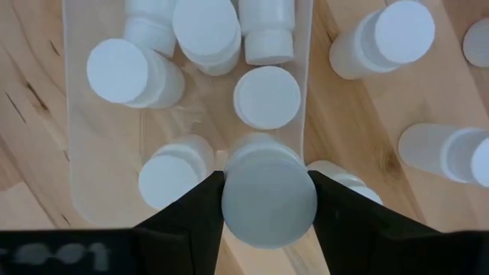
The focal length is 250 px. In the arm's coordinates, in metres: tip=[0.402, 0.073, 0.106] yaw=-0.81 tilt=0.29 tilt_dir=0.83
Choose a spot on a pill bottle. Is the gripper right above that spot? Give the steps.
Pill bottle: pixel (267, 195)
Where the gripper would land: (269, 183)
Error right in the image ≈ -0.002 m
Error up in the image ≈ 0.001 m
Image right, in the arm's axes = (cos(yaw), sin(yaw)) = (cos(-0.81), sin(-0.81)) = (0.689, -0.724)
Image up, in the arm's axes = (-sin(yaw), cos(yaw)) = (0.724, 0.689)
Move = error right × image right + error up × image up = -0.002 × (0.689, -0.724) + 0.001 × (0.724, 0.689) = (-0.001, 0.002) m
Goal = tip + move = (0.402, 0.073) + (-0.001, 0.002) = (0.401, 0.075) m
Distance to move = √((-0.001)² + 0.002²) = 0.002 m
Lined up (within 0.02 m)? 0.002 < 0.02, so yes
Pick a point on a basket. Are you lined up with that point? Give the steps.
Basket: pixel (71, 137)
Where the gripper would land: (269, 183)
Error right in the image ≈ -0.167 m
Error up in the image ≈ 0.016 m
Image right, in the arm's axes = (cos(yaw), sin(yaw)) = (cos(-0.81), sin(-0.81)) = (0.689, -0.724)
Image up, in the arm's axes = (-sin(yaw), cos(yaw)) = (0.724, 0.689)
Move = error right × image right + error up × image up = -0.167 × (0.689, -0.724) + 0.016 × (0.724, 0.689) = (-0.103, 0.132) m
Goal = tip + move = (0.402, 0.073) + (-0.103, 0.132) = (0.299, 0.205) m
Distance to move = √((-0.103)² + 0.132²) = 0.167 m
Lined up (within 0.02 m)? 0.167 ≥ 0.02, so no
